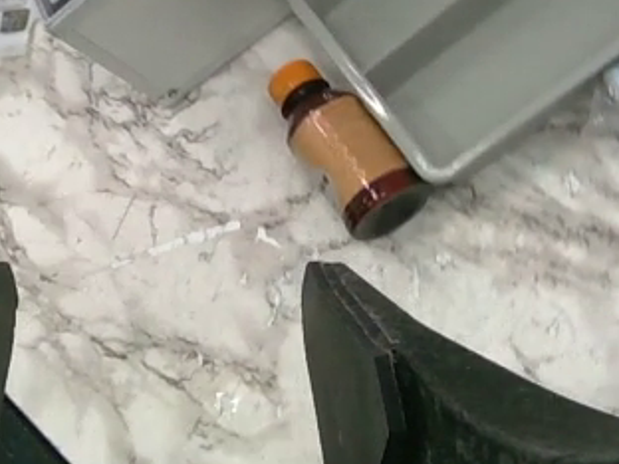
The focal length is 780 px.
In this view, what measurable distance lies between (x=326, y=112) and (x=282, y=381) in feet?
0.463

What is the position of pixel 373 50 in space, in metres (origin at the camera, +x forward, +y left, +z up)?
(0.433, -0.034, 0.100)

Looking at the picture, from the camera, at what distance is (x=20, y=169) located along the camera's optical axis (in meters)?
0.521

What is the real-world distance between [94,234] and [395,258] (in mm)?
195

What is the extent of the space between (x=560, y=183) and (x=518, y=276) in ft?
0.156

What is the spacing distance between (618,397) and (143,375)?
242mm

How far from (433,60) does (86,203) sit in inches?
9.14

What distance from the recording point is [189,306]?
0.446 m

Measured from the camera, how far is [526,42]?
40.1 cm

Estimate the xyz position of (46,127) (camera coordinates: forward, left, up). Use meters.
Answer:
(0.519, 0.182, 0.072)

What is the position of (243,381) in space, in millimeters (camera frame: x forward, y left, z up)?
(423, 36, -80)

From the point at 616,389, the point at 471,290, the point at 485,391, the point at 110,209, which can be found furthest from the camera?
the point at 110,209

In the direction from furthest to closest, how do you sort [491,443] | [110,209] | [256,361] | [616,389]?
1. [110,209]
2. [256,361]
3. [616,389]
4. [491,443]

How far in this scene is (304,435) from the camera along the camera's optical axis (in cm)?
40.4

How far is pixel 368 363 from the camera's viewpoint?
0.102 meters

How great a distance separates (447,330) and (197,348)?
0.452ft

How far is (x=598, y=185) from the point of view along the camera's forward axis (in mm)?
376

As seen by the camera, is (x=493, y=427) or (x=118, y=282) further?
(x=118, y=282)

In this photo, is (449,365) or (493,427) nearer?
(493,427)

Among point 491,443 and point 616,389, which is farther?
point 616,389

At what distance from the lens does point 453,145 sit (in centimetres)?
40.3

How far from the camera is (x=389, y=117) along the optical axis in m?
0.384

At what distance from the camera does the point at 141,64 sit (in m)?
0.431
